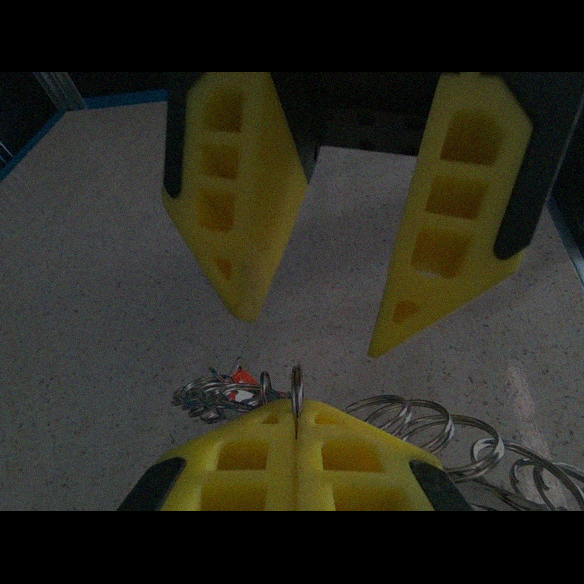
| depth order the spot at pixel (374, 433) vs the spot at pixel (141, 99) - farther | spot at pixel (141, 99) |
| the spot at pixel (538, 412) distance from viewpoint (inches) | 9 |
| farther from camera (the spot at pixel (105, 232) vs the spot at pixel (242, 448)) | spot at pixel (105, 232) |
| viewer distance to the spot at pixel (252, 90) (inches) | 3 |
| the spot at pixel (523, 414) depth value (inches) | 9 |
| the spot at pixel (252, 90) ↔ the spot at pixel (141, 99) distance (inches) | 27 |
